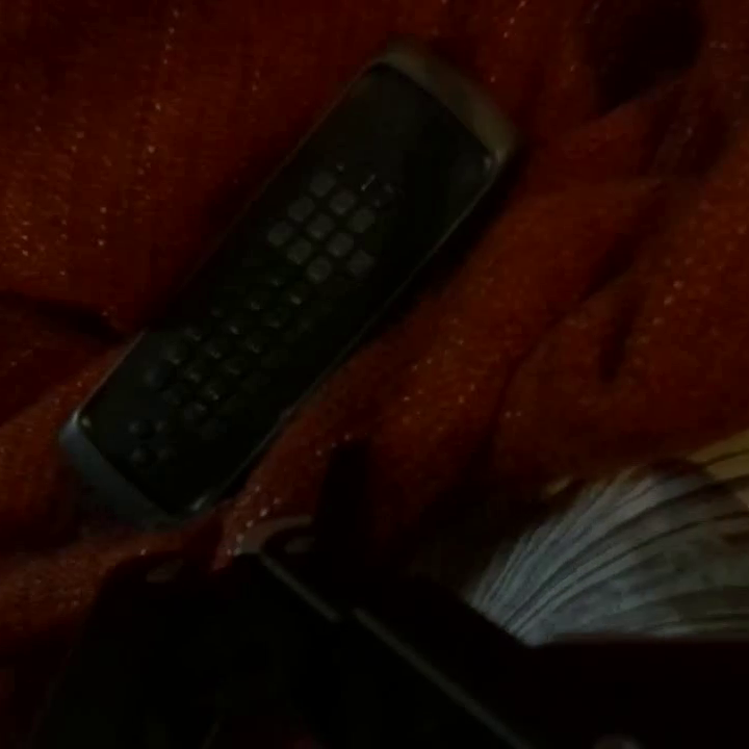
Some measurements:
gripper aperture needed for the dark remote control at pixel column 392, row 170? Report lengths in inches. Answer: 1.8 inches
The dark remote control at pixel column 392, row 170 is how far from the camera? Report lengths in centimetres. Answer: Roughly 20.2 centimetres.
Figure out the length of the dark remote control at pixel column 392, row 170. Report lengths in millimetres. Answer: About 153 millimetres, I think.
